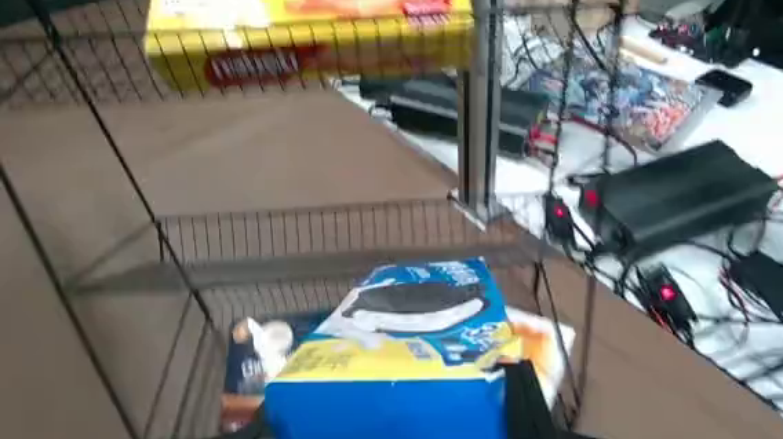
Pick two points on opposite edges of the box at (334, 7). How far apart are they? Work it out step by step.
Real size ≈ 19.6 cm
Edge pixels: (147, 18), (469, 0)
Size in the image = √((469 − 147)² + (18 − 0)²) = 323 px
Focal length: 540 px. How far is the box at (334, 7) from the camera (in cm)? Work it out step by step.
Distance = focal length × real size / size in the image = 540 × 19.6 / 323 = 32.8 cm
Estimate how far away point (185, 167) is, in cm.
85.9
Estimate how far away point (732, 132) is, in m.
0.896
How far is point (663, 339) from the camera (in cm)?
60.7
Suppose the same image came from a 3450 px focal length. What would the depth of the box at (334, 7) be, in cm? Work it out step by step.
Distance = focal length × real size / size in the image = 3450 × 19.6 / 323 = 209.3 cm
